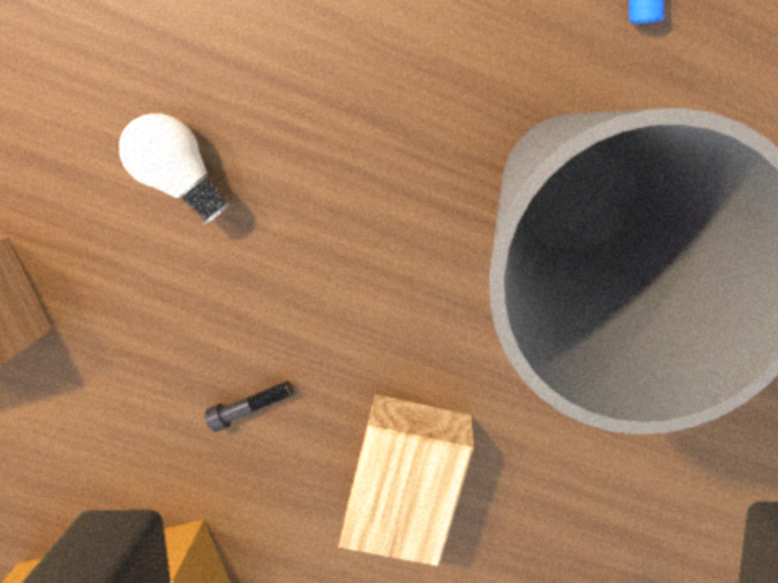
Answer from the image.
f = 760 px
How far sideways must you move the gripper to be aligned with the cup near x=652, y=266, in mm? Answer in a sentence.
Taken left-right from the claw, the cup near x=652, y=266 is located 58 mm right.

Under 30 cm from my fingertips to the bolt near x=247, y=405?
yes

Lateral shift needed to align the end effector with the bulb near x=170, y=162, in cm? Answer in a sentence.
For the fingers to line up with the bulb near x=170, y=162, the hand should shift 8.7 cm left.

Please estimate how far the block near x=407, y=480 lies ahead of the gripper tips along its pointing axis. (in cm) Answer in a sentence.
Ignoring sideways offset, the block near x=407, y=480 is ahead of the fingertips along the approach axis by 15.8 cm.

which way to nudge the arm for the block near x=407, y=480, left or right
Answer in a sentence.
With respect to the fingers, the block near x=407, y=480 is located on the left.

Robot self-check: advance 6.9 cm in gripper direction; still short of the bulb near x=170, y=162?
yes

